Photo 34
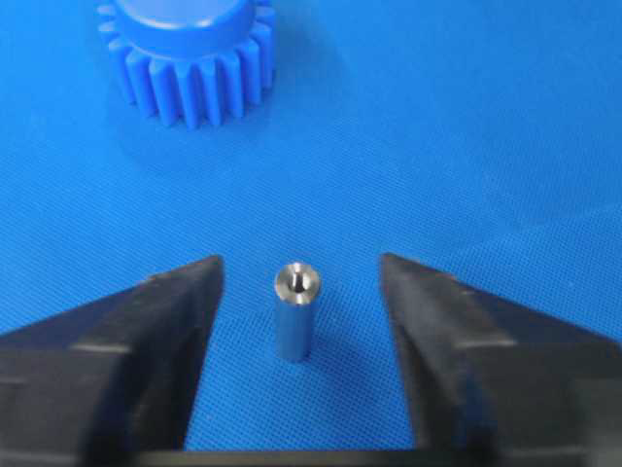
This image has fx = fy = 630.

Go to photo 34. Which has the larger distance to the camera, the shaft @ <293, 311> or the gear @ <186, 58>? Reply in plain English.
Comparing the gear @ <186, 58> and the shaft @ <293, 311>, the more distant object is the gear.
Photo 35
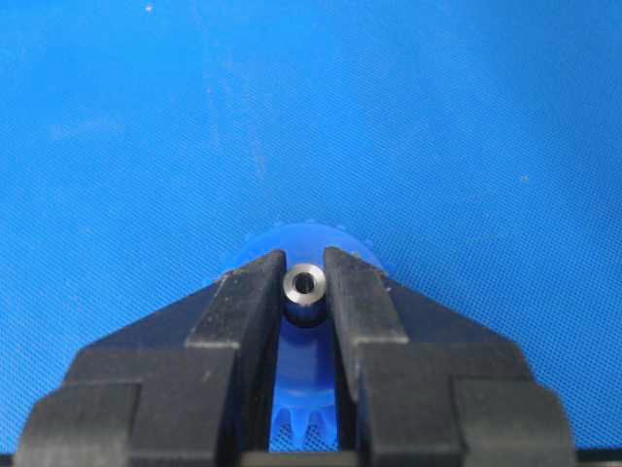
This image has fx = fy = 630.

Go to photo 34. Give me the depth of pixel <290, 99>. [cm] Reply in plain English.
Pixel <290, 99> lies at roughly 25 cm from the camera.
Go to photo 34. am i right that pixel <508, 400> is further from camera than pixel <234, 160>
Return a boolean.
false
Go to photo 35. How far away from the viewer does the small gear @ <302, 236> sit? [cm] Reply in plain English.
Relative to the camera, the small gear @ <302, 236> sits at a depth of 18 cm.
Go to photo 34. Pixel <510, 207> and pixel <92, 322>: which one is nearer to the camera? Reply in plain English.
Depth-wise, of pixel <510, 207> and pixel <92, 322>, the nearer is pixel <92, 322>.
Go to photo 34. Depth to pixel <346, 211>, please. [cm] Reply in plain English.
The camera is separated from pixel <346, 211> by 23 cm.
